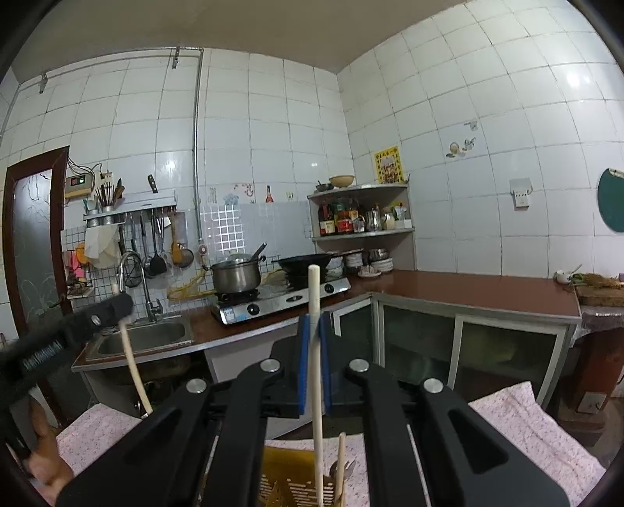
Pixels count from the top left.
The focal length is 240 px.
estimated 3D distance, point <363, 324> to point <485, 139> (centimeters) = 135.5
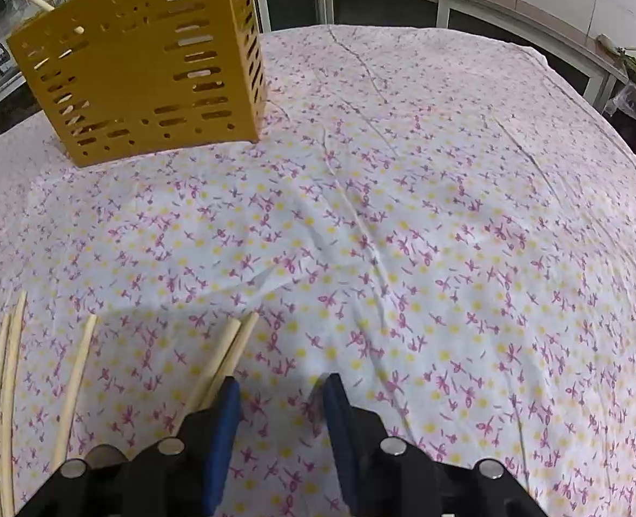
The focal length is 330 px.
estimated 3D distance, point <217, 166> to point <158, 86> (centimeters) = 6.6
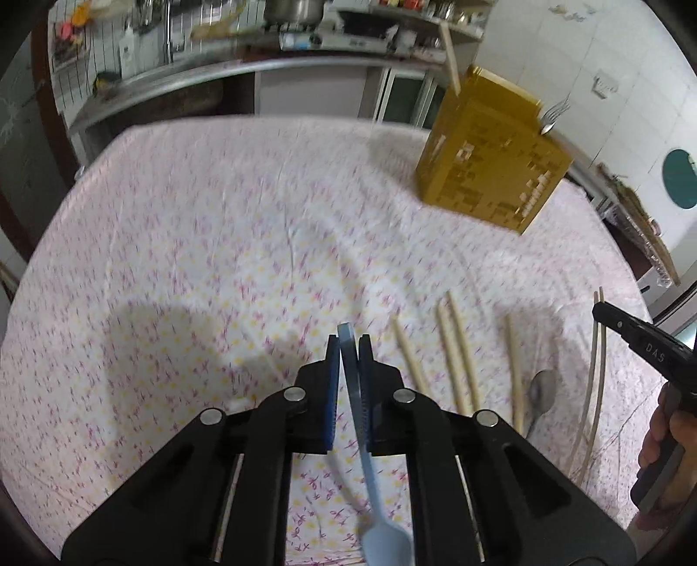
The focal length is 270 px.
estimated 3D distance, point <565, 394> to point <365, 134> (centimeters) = 41.5
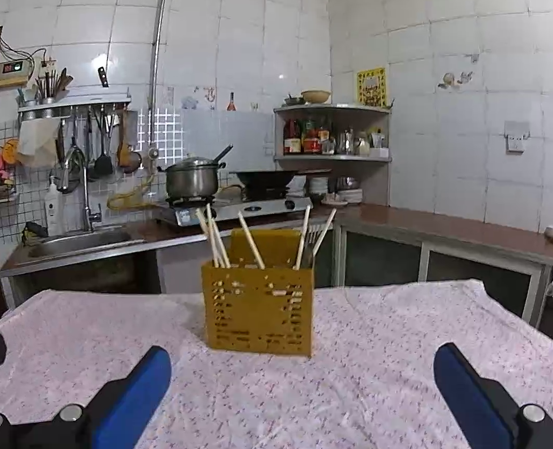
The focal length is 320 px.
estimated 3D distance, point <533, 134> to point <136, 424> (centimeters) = 181.4
